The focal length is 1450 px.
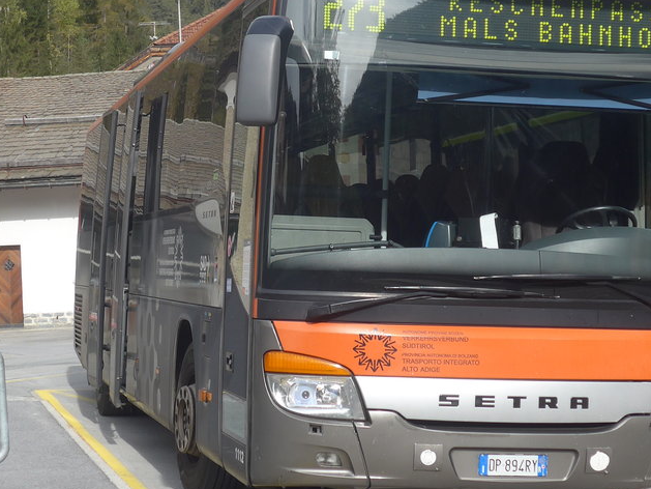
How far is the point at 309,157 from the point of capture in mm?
7222

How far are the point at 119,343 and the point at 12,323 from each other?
25221mm

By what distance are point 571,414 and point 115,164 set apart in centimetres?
692

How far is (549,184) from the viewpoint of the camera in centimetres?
740

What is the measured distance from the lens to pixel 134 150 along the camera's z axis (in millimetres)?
11987

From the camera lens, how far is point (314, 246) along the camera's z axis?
7.21 metres

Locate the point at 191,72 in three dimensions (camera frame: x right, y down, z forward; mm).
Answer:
(-908, -1171, 9779)

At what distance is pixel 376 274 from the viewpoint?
282 inches

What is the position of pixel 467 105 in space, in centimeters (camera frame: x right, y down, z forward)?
(73, -72, 742)

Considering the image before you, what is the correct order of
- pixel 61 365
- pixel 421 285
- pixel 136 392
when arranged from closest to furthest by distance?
pixel 421 285
pixel 136 392
pixel 61 365

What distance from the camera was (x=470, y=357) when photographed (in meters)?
7.19

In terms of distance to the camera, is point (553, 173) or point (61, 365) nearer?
point (553, 173)

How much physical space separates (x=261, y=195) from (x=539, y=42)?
65.7 inches

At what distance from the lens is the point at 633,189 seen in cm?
750

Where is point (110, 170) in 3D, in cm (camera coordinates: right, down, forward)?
(-204, -70, 1364)

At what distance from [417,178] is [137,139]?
16.8 feet

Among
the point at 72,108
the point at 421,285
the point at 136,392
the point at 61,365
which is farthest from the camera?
the point at 72,108

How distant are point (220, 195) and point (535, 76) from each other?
1.89 meters

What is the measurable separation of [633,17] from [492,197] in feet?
4.21

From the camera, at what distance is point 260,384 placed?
7257 mm

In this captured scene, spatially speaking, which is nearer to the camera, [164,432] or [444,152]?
[444,152]

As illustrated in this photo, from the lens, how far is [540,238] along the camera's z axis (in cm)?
735

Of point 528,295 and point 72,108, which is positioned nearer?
point 528,295
